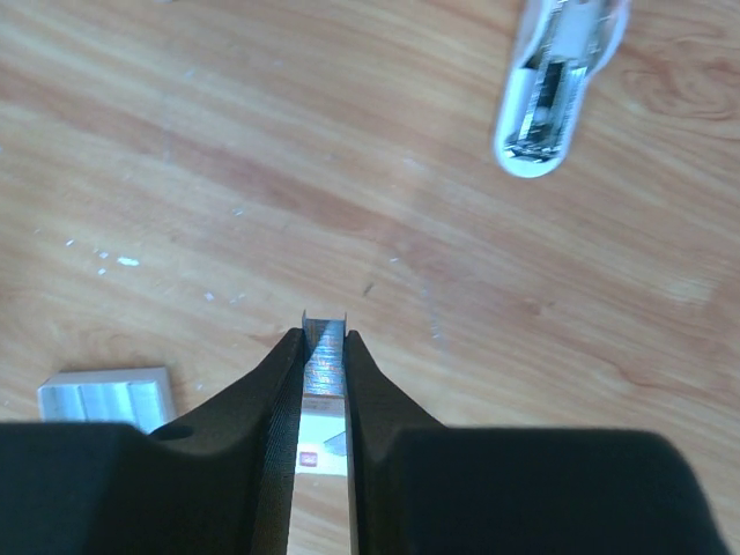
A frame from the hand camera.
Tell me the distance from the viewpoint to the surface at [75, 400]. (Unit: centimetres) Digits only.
22.0
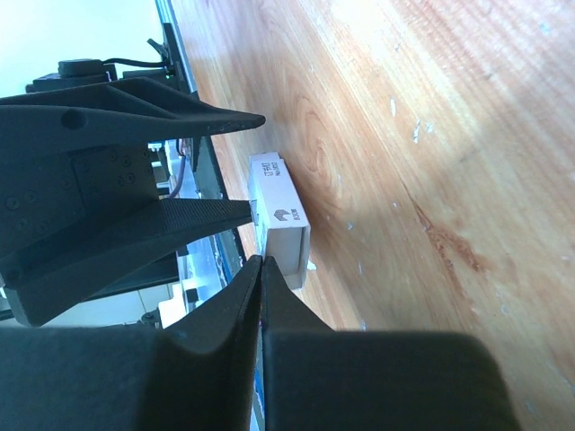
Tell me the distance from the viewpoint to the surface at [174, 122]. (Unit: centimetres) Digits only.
16.7
